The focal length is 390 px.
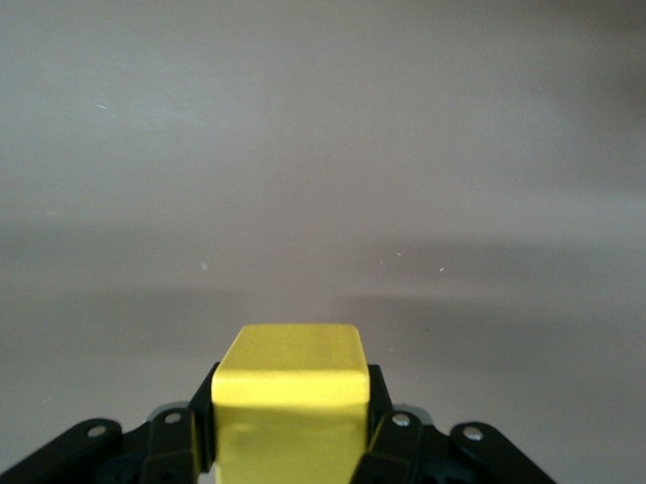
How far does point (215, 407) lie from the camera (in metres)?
0.127

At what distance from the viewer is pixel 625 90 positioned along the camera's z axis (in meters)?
0.279

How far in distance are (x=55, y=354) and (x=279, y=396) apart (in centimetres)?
30.3

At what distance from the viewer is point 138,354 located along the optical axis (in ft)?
1.085

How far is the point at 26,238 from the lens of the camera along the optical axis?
31.2 cm

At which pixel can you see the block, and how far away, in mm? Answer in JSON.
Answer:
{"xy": [292, 397], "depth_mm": 127}

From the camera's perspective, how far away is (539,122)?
0.935 ft

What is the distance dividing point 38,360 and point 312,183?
0.925 feet

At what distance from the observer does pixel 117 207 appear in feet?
1.001

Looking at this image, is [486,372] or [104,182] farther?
[486,372]

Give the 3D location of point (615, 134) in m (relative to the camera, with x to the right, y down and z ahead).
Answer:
(0.214, -0.081, 0.285)

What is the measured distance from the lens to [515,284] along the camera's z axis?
0.310 meters

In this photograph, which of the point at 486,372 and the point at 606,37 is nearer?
the point at 606,37

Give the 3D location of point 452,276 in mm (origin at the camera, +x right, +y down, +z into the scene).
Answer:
(101, 26, 310)

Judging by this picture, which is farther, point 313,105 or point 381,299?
point 381,299

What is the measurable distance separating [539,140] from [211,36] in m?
0.252

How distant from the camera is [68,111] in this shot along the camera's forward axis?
29.1cm

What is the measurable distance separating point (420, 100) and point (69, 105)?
0.262m
